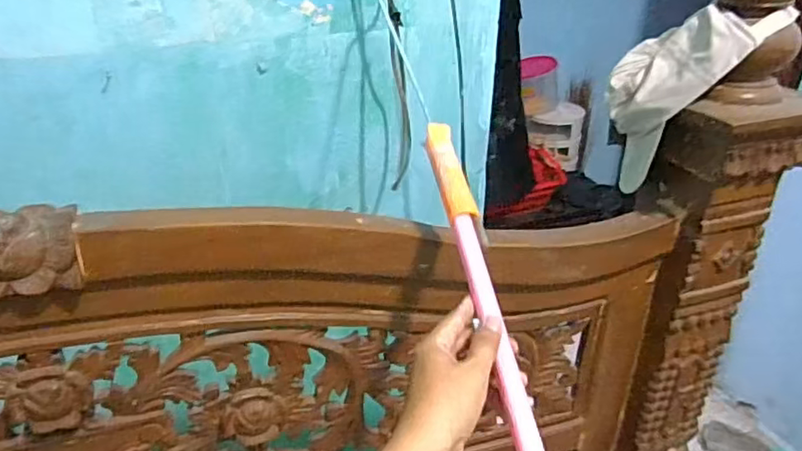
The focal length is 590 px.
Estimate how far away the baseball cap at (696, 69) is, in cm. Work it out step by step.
Endpoints: (795, 7), (620, 191)
Physical span ≈ 31.0 cm
Span in pixels = √((795 - 620)² + (191 - 7)²) = 254 px
Distance = focal length × physical span / span in pixels = 590 × 31.0 / 254 = 72.0 cm
